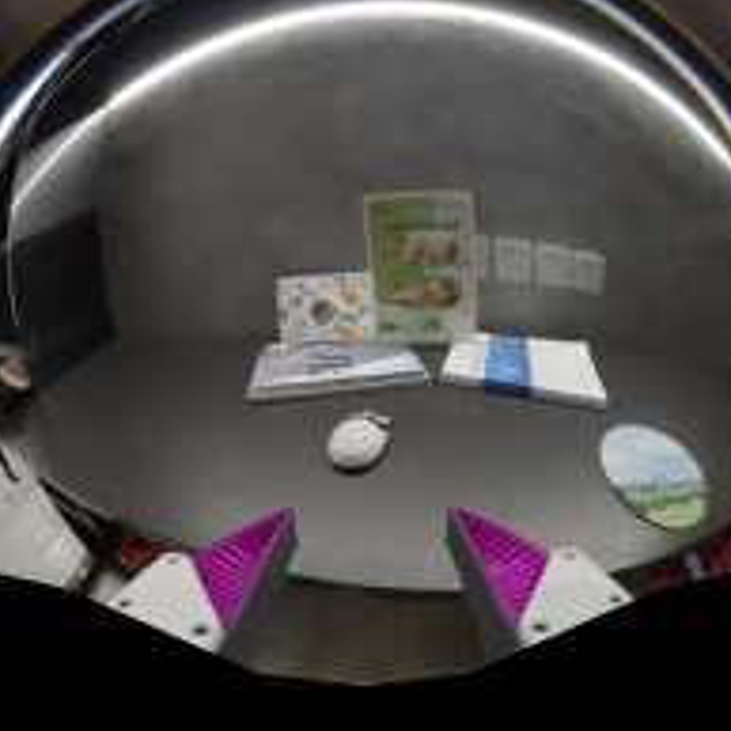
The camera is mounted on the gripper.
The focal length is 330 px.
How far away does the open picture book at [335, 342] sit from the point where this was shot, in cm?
71.4cm
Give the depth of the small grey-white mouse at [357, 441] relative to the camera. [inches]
14.2in
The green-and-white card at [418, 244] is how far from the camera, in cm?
61.7cm
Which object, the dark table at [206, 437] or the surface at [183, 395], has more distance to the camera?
The surface at [183, 395]
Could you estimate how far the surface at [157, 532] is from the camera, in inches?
10.4in
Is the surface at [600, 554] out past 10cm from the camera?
Yes
